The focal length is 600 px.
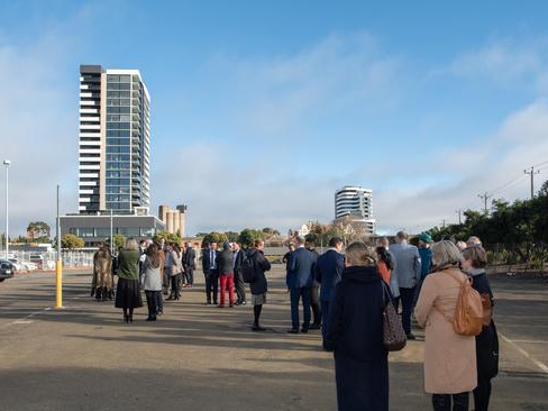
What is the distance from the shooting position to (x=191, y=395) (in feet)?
21.9

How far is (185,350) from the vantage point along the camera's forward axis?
946 cm

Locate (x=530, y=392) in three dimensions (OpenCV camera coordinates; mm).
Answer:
(2923, 2131, 6909)

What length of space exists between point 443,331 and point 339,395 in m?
0.99

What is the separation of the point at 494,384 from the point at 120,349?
18.2ft

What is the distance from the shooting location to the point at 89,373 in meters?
7.76

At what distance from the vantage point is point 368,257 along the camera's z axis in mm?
4846

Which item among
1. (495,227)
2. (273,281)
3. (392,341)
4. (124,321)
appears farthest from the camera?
(495,227)

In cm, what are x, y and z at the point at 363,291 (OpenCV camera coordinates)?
(70, 67, 473)

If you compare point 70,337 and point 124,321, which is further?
point 124,321

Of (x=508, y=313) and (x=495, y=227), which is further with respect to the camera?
(x=495, y=227)

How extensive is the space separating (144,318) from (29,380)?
6.49 meters

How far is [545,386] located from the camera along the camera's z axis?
718 centimetres

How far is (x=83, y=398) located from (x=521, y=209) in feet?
132

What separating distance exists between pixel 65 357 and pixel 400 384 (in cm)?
485

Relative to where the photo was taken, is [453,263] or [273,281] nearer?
[453,263]

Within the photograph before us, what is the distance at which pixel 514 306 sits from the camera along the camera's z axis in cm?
1705

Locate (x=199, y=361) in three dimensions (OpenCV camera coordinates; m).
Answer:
(-1.07, 2.22, 8.63)

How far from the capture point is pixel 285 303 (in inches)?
706

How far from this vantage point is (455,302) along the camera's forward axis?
4913 mm

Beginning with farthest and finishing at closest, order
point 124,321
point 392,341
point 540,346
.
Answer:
point 124,321, point 540,346, point 392,341

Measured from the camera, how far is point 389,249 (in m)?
10.8

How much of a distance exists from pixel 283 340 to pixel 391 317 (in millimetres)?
6092
